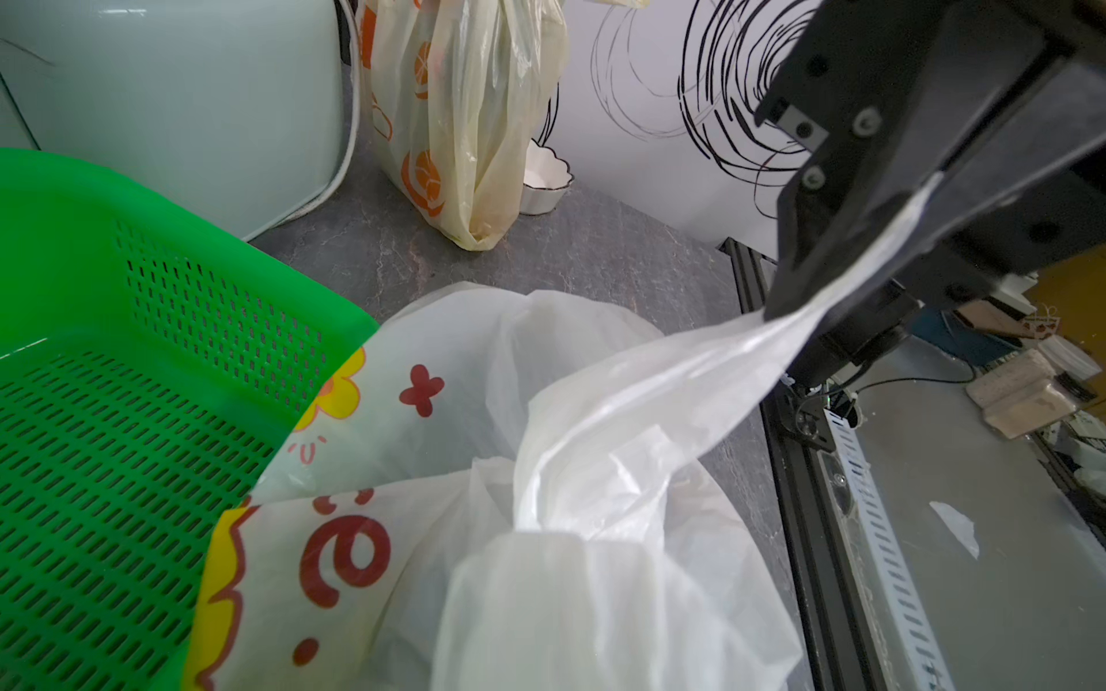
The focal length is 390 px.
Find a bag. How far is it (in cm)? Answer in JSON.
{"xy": [462, 63], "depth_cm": 32.0}
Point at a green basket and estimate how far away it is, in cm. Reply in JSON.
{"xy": [174, 346], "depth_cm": 24.1}
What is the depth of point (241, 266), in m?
0.205
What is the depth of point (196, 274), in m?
0.211
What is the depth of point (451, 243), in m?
0.427
